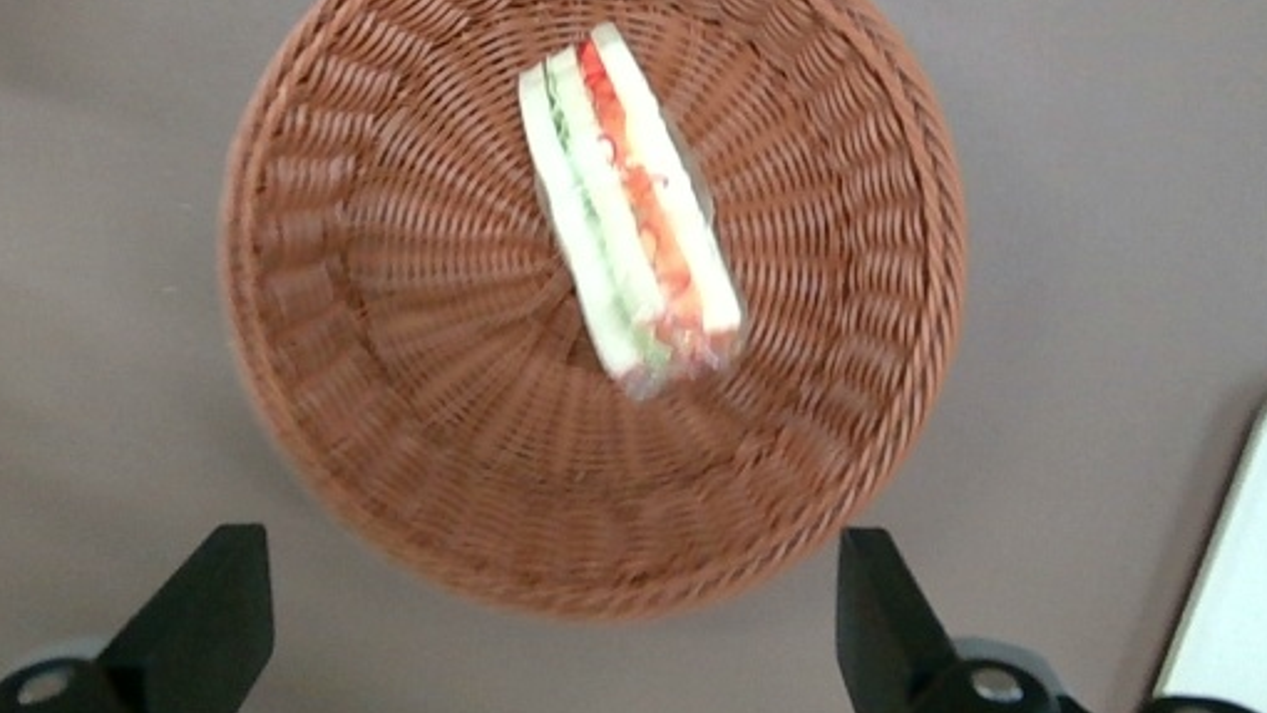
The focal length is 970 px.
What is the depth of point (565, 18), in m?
0.409
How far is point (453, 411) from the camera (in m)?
0.424
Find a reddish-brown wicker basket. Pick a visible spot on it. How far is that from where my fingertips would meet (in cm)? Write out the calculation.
Where the fingertips would meet: pixel (561, 543), depth ~ 16.3 cm
Reddish-brown wicker basket: pixel (423, 376), depth ~ 42.3 cm
Ahead = object depth - fingertip depth = 42.3 - 16.3 = 26.0 cm
Right of the fingertips ~ -8.0 cm
Down from the fingertips ~ 1.0 cm
Total distance = sqrt(ahead**2 + right**2 + down**2) = sqrt(26.0**2 + (-8.0)**2 + 1.0**2) = 27.2 cm
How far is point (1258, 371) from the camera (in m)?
0.440
